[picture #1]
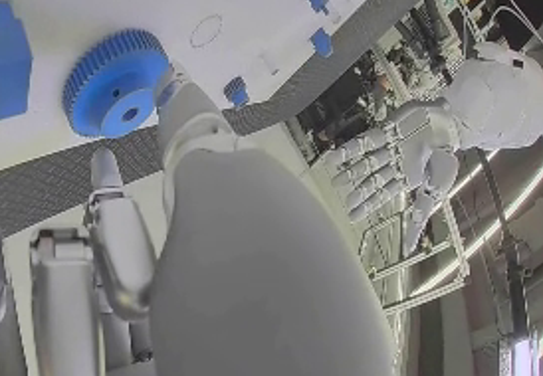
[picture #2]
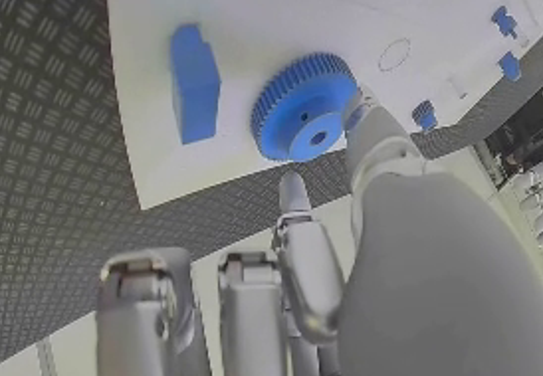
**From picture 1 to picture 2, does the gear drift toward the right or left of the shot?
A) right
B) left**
A)

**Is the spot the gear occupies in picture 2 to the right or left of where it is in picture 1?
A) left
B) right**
B)

